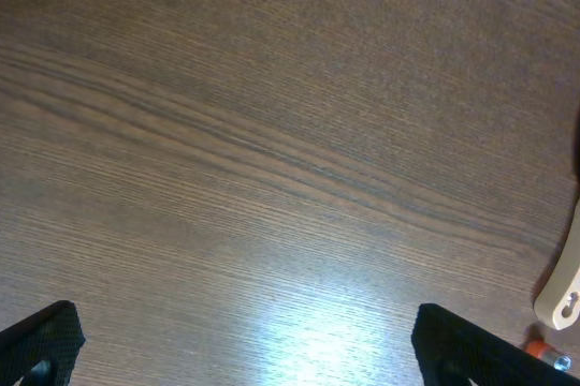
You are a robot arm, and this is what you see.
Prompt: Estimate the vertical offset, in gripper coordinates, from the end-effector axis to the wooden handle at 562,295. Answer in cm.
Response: down: 11.7 cm

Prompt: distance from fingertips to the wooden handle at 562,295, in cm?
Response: roughly 31.3 cm

